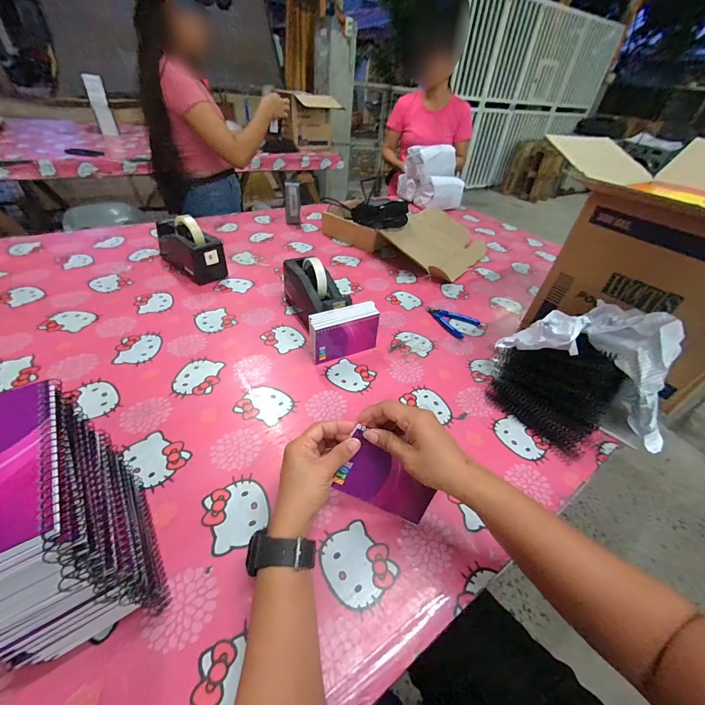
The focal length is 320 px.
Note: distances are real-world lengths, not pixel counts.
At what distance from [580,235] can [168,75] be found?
3.926 ft

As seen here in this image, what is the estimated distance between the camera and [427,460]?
31.1 centimetres

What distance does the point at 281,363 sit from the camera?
0.58 meters

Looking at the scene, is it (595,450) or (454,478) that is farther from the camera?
(595,450)

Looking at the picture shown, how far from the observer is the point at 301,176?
6.750 feet

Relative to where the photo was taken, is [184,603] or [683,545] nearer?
[184,603]

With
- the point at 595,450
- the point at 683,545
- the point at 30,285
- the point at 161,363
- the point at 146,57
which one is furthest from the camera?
the point at 683,545

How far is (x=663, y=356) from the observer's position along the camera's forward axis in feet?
1.53

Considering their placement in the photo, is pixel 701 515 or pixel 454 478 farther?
pixel 701 515

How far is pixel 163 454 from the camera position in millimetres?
434

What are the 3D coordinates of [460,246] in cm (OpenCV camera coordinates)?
(35.6, -34.9, 105.2)

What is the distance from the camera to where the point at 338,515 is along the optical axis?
1.293 feet

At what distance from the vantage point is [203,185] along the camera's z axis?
3.873 ft

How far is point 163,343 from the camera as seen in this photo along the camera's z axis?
59.5cm

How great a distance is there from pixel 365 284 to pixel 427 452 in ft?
1.93

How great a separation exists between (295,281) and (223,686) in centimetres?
58.7

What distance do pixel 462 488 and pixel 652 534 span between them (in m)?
1.54

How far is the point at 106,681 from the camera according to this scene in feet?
0.90

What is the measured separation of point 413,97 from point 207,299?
5.083 ft

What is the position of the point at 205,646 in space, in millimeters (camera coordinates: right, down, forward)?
(-137, 274, 298)

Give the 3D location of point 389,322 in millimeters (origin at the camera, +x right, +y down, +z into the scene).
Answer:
(81, -66, 709)

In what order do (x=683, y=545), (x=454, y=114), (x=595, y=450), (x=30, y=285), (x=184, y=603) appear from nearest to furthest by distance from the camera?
(x=184, y=603)
(x=595, y=450)
(x=30, y=285)
(x=683, y=545)
(x=454, y=114)

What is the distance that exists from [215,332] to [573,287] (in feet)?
2.32
